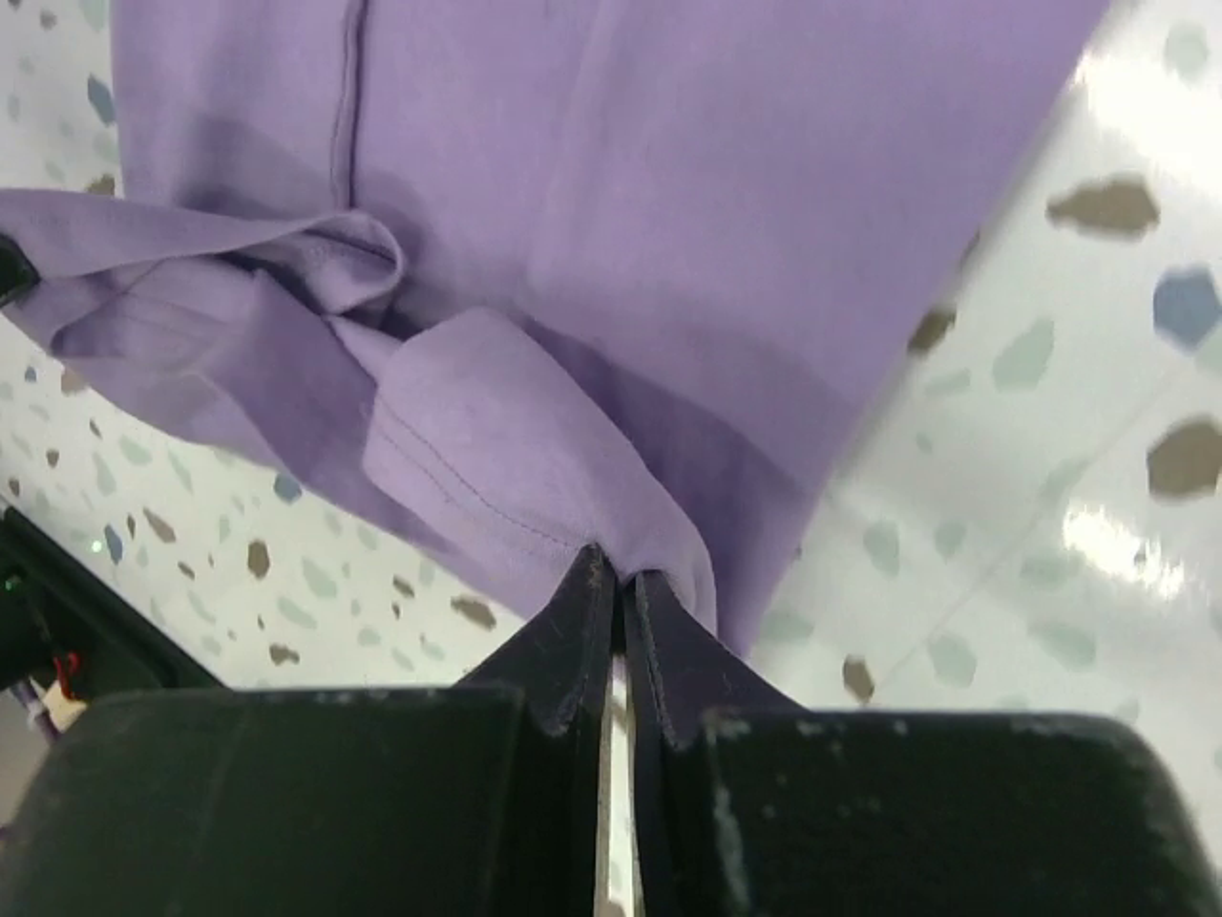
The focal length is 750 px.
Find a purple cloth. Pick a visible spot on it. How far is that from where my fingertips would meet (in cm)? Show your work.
Where the fingertips would meet: pixel (619, 560), depth ≈ 14.9 cm
Purple cloth: pixel (545, 277), depth ≈ 20.1 cm
Ahead = object depth − fingertip depth = 20.1 − 14.9 = 5.2 cm
Right of the fingertips ≈ -2.0 cm
Down from the fingertips ≈ -6.9 cm
Distance = √(ahead² + right² + down²) = √(5.2² + (-2.0)² + (-6.9)²) = 8.9 cm
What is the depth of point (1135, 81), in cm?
14.0
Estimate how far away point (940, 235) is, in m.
0.157
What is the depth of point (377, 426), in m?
0.181
